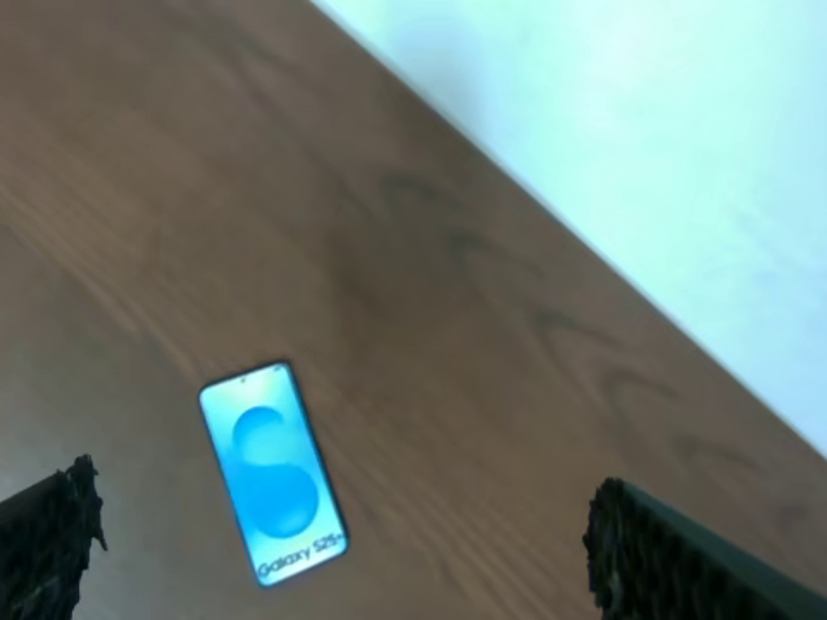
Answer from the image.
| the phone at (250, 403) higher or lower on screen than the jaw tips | higher |
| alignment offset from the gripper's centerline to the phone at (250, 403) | left 2.9 inches, down 7.4 inches |
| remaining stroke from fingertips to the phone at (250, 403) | 11.5 inches |
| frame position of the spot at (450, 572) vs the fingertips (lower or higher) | lower |
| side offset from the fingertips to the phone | left 2.9 inches |
